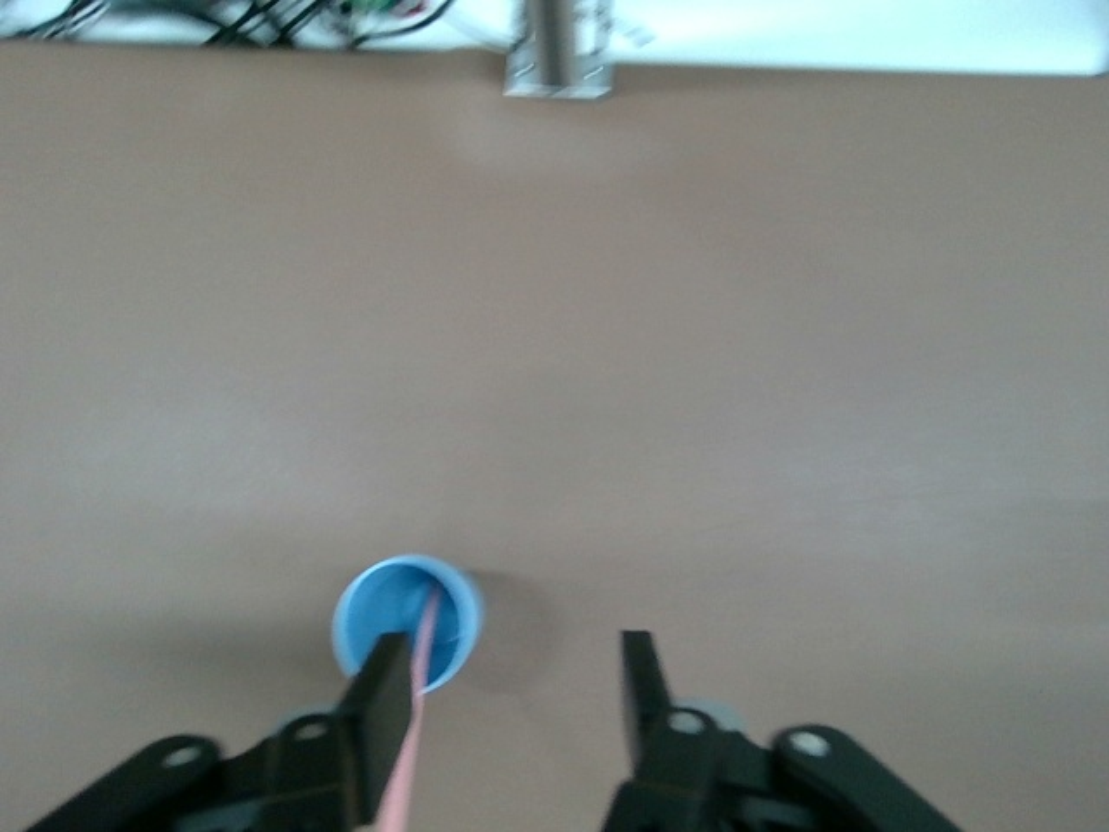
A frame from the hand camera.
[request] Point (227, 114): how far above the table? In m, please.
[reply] 0.000
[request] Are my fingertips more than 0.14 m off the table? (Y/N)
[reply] Y
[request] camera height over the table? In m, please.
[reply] 0.494
